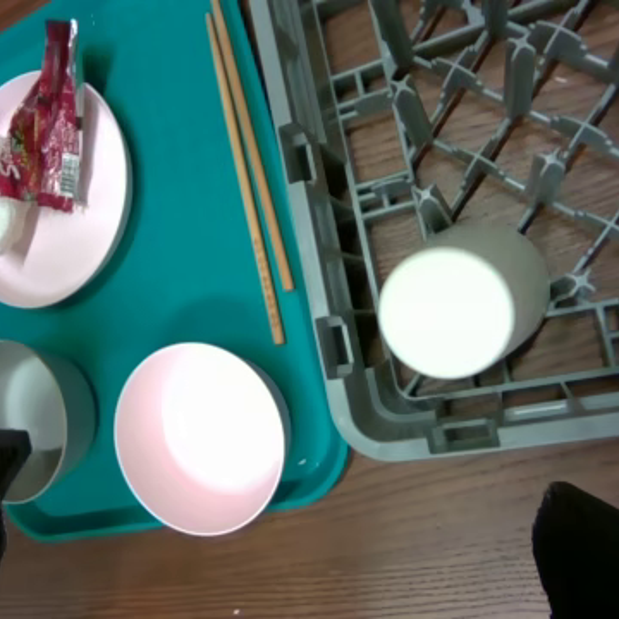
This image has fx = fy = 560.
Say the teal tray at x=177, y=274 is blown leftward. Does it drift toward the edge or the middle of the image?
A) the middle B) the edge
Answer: B
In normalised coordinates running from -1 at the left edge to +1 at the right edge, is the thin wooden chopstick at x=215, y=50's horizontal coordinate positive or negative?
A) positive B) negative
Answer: B
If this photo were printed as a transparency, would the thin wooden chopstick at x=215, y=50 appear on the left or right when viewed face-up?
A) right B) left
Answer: B
